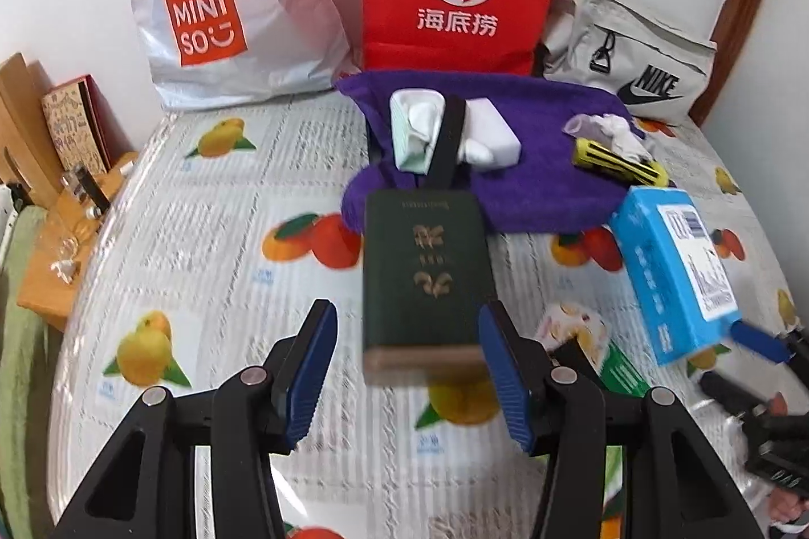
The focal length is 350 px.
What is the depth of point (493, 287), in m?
0.198
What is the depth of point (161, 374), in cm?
19.2
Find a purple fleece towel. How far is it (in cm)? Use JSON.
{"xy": [577, 202], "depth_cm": 28.0}
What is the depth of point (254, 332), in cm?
22.5
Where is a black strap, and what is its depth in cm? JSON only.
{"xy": [443, 164], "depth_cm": 27.6}
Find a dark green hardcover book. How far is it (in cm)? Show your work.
Location: (428, 277)
Edges: (364, 286), (494, 286)
Span in pixels = 494 - 364 = 130 px
Physical span: about 7.5 cm
Distance = focal length * physical span / span in pixels = 350 * 7.5 / 130 = 20.2 cm
